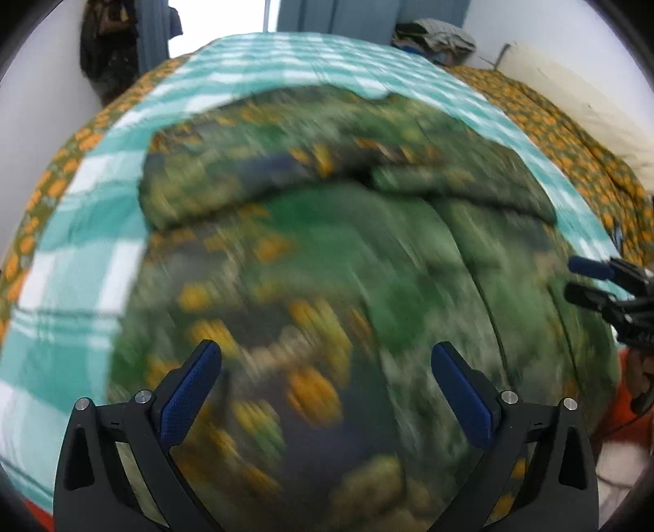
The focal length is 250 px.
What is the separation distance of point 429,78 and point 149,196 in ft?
3.160

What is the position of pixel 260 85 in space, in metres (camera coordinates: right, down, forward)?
(-0.131, -0.371, 0.391)

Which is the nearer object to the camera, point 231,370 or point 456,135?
point 231,370

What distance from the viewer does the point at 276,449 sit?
10.4 centimetres

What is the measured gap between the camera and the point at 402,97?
1.225ft

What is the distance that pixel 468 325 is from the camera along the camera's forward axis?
15.7 cm

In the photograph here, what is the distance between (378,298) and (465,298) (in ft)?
0.236

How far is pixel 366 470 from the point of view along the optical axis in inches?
3.98

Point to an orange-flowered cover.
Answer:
(572, 135)

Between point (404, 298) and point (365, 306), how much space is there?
2.9cm

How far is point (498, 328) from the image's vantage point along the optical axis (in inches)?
6.17

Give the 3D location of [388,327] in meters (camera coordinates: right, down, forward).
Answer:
(0.039, 0.036, 0.153)

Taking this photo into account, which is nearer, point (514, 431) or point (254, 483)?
point (514, 431)

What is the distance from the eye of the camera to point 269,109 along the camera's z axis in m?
0.285

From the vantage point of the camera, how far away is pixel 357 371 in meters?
0.135

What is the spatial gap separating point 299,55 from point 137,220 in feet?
2.436

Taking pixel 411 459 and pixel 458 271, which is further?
pixel 458 271

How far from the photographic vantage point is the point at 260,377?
12.6 cm
